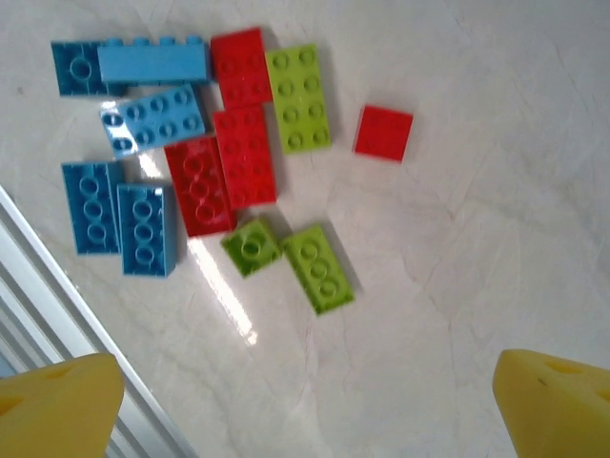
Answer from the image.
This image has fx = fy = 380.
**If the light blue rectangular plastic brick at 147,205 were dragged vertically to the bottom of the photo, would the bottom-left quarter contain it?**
yes

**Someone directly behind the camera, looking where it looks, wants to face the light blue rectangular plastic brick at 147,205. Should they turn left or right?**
left

